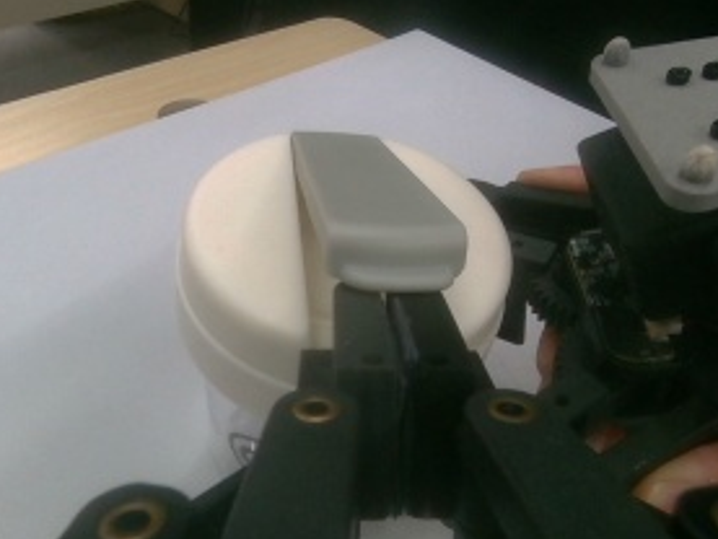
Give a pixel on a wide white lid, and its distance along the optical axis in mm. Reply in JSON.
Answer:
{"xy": [257, 257], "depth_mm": 104}

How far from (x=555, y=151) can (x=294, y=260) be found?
360mm

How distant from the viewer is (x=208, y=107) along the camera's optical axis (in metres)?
0.381

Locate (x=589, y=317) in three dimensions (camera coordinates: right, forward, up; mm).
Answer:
(57, 143, -12)

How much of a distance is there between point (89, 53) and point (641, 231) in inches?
78.89

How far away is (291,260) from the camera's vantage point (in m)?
0.102

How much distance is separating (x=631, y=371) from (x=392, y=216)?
0.241 feet

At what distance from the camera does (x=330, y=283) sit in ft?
0.325

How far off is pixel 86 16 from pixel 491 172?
2034 millimetres

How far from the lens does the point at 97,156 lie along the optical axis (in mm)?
322

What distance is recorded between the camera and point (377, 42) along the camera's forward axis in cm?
55.7

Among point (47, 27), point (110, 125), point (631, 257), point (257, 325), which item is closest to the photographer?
point (257, 325)

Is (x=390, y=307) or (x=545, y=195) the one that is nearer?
(x=390, y=307)

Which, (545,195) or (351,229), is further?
(545,195)

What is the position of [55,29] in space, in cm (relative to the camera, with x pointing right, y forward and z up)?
(-100.9, 182.4, 79.7)

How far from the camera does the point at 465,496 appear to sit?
0.077 metres

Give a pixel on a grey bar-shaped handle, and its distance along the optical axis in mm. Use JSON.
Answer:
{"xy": [374, 213], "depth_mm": 98}

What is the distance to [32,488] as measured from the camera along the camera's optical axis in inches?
7.30

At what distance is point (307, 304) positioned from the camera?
0.095 m
